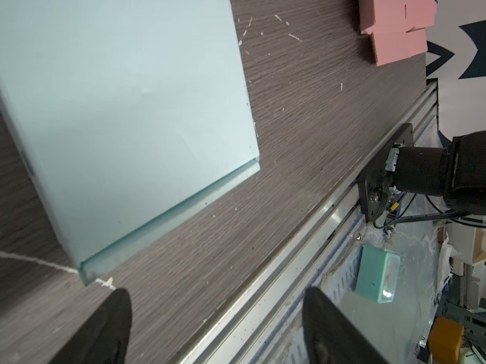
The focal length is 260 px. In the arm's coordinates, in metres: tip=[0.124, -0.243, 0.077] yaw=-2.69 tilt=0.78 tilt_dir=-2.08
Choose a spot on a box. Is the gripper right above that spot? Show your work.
Box: at (96, 76)
Going straight down, the gripper lands at: (134, 247)
Offset right in the picture ≈ -0.030 m
Offset up in the picture ≈ 0.078 m
Picture right, in the arm's axes = (cos(yaw), sin(yaw)) = (cos(-2.69), sin(-2.69)) = (-0.900, -0.436)
Picture up, in the arm's axes = (-sin(yaw), cos(yaw)) = (0.436, -0.900)
Move = offset right · picture right + offset up · picture up = -0.030 · (-0.900, -0.436) + 0.078 · (0.436, -0.900) = (0.061, -0.057) m
Target = tip + move = (0.124, -0.243) + (0.061, -0.057) = (0.185, -0.300) m
Length of the move = √(0.061² + (-0.057)²) = 0.083 m
Lined up (within 0.02 m)? 0.083 ≥ 0.02, so no
